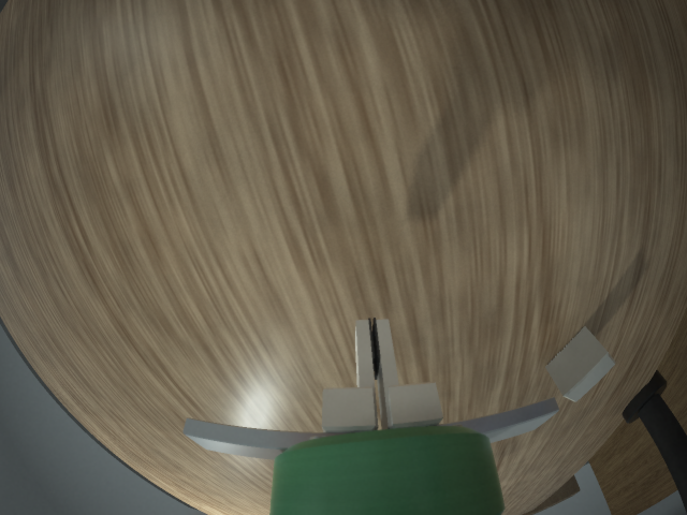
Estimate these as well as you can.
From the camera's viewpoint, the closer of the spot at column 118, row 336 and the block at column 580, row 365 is the block at column 580, row 365.
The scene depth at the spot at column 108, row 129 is four inches.
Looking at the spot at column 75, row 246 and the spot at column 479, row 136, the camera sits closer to the spot at column 479, row 136.
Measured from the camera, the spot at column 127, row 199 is four inches away.
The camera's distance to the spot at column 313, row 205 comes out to four inches.
